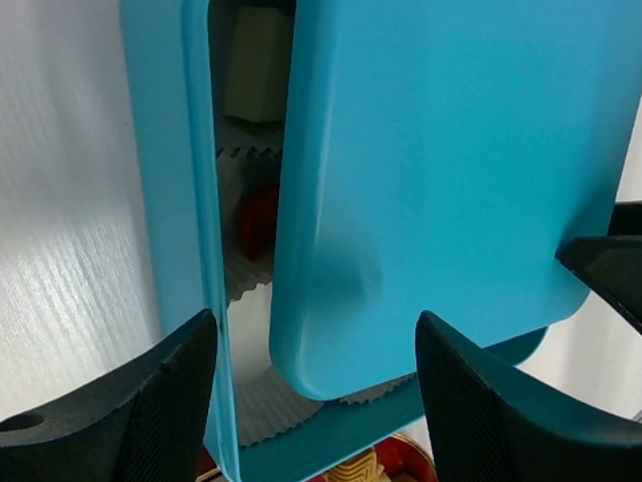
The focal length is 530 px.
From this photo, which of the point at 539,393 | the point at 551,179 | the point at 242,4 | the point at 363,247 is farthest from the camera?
the point at 551,179

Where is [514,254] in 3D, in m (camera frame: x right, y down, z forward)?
(0.075, 0.005, 0.203)

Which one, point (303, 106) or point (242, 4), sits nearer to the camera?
point (303, 106)

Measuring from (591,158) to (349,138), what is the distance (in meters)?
0.13

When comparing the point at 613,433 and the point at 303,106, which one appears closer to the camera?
the point at 613,433

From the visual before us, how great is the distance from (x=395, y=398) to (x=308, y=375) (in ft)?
0.31

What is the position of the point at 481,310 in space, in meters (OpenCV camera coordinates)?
(0.062, 0.027, 0.200)

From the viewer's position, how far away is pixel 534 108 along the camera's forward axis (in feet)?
0.61

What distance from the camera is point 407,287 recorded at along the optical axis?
17.4 centimetres

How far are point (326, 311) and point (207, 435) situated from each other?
0.07 meters

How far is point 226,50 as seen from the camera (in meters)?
0.18

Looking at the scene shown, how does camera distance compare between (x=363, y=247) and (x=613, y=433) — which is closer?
(x=613, y=433)

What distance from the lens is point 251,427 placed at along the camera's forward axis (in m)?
0.22

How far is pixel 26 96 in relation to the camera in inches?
6.11

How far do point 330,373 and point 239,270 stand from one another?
0.189ft

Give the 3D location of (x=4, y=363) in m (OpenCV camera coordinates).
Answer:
(-0.108, 0.042, 0.177)

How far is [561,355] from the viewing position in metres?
0.44

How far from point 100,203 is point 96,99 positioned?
0.03 metres

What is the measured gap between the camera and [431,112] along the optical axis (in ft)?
0.52

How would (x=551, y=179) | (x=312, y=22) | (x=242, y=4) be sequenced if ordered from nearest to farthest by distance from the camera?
(x=312, y=22) → (x=242, y=4) → (x=551, y=179)

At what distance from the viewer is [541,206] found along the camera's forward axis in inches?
8.09

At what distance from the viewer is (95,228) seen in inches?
7.08

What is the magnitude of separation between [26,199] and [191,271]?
5.9cm
